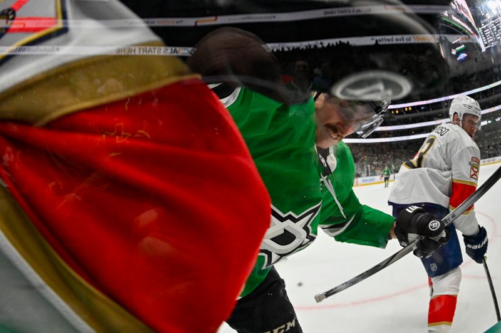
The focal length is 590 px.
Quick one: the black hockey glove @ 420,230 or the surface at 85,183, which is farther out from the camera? The black hockey glove @ 420,230.
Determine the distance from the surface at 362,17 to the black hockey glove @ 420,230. I'd say 4.0ft.
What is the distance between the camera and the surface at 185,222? I'd estimate 7.5ft.
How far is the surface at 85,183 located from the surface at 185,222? Close to 1.3ft.
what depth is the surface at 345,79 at Maybe 7.8ft.
